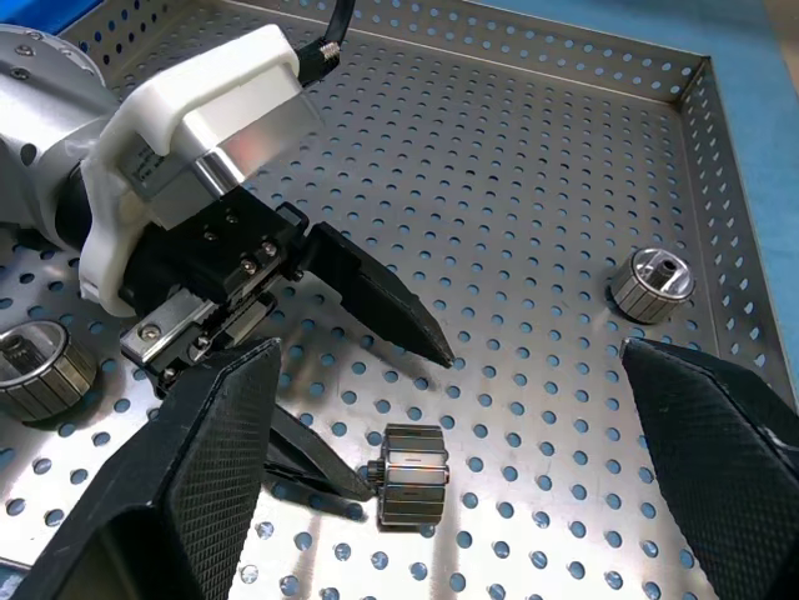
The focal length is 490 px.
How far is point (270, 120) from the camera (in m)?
0.116
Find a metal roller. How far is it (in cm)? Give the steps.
Position in the image: (653, 281)
Edges: (624, 312), (679, 258)
Apparent size = √((679 − 624)² + (312 − 258)²) = 77 px
Real size ≈ 3.9 cm
Distance from the camera = focal length × real size / apparent size = 490 × 3.9 / 77 = 24.8 cm
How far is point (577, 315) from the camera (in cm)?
25.7
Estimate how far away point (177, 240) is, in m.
0.156
